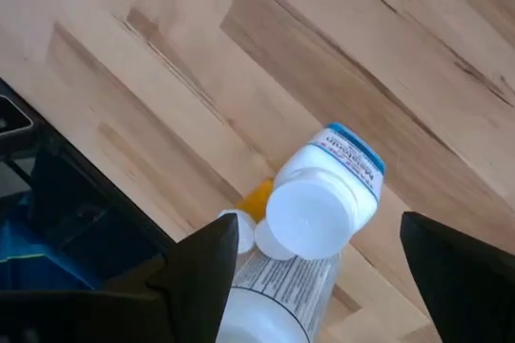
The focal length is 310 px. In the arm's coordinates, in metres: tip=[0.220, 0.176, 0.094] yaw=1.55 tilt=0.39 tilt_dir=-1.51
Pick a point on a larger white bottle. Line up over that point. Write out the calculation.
Larger white bottle: at (274, 285)
Going straight down, the gripper lands at: (337, 202)
Gap right in the picture: about -0.032 m
Gap up in the picture: about -0.057 m
Picture right, in the arm's axes = (cos(yaw), sin(yaw)) = (cos(1.55), sin(1.55)) = (0.021, 1.000)
Picture up, in the arm's axes = (-sin(yaw), cos(yaw)) = (-1.000, 0.021)
Move = gap right * picture right + gap up * picture up = -0.032 * (0.021, 1.000) + (-0.057) * (-1.000, 0.021) = (0.056, -0.033) m
Target = tip + move = (0.220, 0.176) + (0.056, -0.033) = (0.276, 0.143) m
Distance to move = sqrt(0.056^2 + (-0.033)^2) = 0.065 m
Already lined up (within 0.02 m)? 0.065 >= 0.02, so no
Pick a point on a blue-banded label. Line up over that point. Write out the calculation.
Blue-banded label: at (349, 156)
Going straight down, the gripper lands at: (337, 202)
Gap right in the picture: about 0.000 m
Gap up in the picture: about 0.013 m
Picture right, in the arm's axes = (cos(yaw), sin(yaw)) = (cos(1.55), sin(1.55)) = (0.021, 1.000)
Picture up, in the arm's axes = (-sin(yaw), cos(yaw)) = (-1.000, 0.021)
Move = gap right * picture right + gap up * picture up = 0.000 * (0.021, 1.000) + 0.013 * (-1.000, 0.021) = (-0.013, 0.000) m
Target = tip + move = (0.220, 0.176) + (-0.013, 0.000) = (0.207, 0.176) m
Distance to move = sqrt((-0.013)^2 + 0.000^2) = 0.013 m
Already lined up (within 0.02 m)? 0.013 < 0.02, so yes
